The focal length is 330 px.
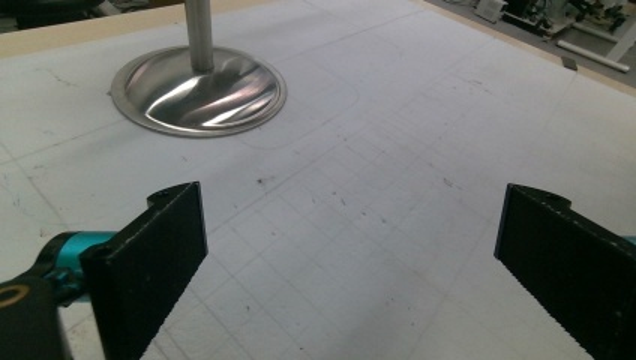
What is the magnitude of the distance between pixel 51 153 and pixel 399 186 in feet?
0.794

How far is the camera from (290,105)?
294 mm

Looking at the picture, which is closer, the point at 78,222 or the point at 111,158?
the point at 78,222

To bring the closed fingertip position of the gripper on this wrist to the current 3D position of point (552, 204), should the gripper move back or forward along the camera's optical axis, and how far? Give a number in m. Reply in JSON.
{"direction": "back", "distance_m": 0.031}

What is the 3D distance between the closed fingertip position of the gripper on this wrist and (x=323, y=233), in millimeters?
97

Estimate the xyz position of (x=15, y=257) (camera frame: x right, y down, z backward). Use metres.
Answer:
(-0.153, 0.040, -0.164)

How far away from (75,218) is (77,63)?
0.180 m

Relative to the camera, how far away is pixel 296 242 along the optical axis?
7.76 inches

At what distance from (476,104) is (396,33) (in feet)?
0.556

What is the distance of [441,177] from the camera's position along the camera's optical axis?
25.9 cm

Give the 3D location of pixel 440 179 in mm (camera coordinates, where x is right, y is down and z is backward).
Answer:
(98, 0, -258)

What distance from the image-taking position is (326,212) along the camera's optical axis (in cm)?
21.7

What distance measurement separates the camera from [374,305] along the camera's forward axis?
178 millimetres

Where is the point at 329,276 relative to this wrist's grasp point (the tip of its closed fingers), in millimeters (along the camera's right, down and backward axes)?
(-4, 49, -73)

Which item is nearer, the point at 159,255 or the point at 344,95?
the point at 159,255

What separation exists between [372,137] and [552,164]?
0.172 metres

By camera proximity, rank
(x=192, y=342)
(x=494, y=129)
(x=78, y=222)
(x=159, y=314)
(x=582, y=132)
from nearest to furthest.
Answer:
1. (x=159, y=314)
2. (x=192, y=342)
3. (x=78, y=222)
4. (x=494, y=129)
5. (x=582, y=132)

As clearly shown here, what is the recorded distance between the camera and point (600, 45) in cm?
265.9

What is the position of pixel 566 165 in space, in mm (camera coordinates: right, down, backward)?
(232, -12, -300)

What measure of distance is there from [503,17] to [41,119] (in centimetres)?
329.0

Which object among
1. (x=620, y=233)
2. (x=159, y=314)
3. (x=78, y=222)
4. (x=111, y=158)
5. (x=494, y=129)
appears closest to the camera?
(x=159, y=314)

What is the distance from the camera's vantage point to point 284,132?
0.267m

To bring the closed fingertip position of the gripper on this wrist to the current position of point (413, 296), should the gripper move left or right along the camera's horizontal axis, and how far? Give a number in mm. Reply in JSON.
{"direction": "right", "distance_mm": 44}

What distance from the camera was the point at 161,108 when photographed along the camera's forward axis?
255 millimetres

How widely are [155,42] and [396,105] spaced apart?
0.841 ft

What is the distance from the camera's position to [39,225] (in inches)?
6.99

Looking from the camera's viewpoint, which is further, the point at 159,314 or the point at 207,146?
the point at 207,146
